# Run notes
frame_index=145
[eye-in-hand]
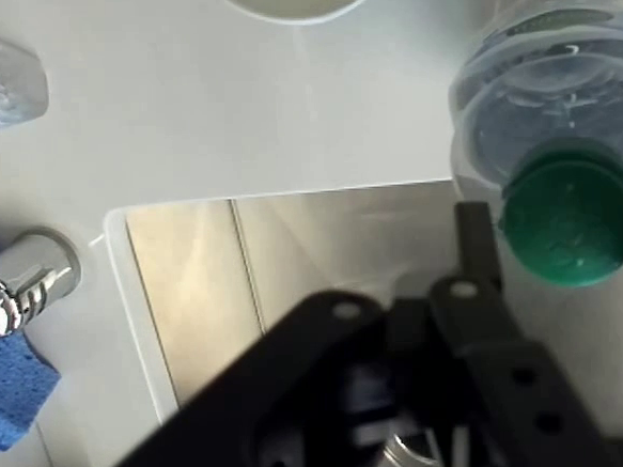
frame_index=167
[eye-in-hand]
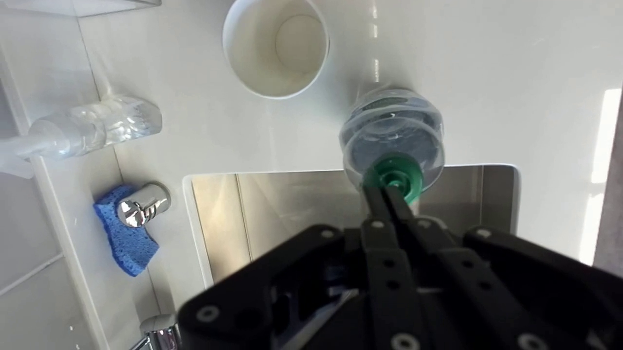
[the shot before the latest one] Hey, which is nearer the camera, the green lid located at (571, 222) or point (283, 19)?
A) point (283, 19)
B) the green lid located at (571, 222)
B
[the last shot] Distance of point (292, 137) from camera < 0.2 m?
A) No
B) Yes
A
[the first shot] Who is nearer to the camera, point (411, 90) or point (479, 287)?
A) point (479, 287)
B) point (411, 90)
A
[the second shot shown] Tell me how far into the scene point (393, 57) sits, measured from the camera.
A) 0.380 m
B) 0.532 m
A
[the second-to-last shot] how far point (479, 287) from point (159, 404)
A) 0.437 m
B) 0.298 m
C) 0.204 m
A
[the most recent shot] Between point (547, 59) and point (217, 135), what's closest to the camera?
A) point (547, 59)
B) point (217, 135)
A
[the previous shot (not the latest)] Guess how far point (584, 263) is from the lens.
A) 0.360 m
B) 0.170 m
B
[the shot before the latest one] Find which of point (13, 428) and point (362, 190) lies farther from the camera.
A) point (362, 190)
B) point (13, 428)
A
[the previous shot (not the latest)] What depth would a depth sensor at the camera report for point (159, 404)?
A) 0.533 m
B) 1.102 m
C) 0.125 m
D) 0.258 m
A
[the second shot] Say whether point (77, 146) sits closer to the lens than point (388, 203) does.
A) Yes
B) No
B
